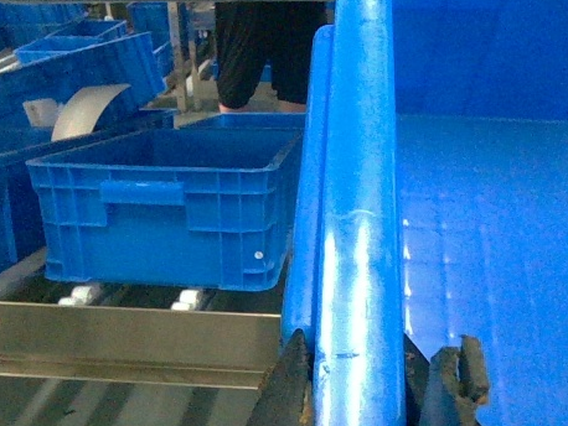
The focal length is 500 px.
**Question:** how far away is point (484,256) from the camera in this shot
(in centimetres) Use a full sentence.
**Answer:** In camera coordinates, point (484,256) has a depth of 26.1 centimeters.

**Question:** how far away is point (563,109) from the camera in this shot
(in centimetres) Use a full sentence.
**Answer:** In camera coordinates, point (563,109) has a depth of 30.4 centimeters.

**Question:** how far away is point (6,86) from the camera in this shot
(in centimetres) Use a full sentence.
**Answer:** In camera coordinates, point (6,86) has a depth of 100.9 centimeters.

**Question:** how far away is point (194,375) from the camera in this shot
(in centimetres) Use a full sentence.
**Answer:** In camera coordinates, point (194,375) has a depth of 60.2 centimeters.

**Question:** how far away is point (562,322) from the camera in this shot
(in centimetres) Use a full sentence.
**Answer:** In camera coordinates, point (562,322) has a depth of 24.2 centimeters.

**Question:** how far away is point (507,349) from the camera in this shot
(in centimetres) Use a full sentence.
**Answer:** In camera coordinates, point (507,349) has a depth of 23.3 centimeters.

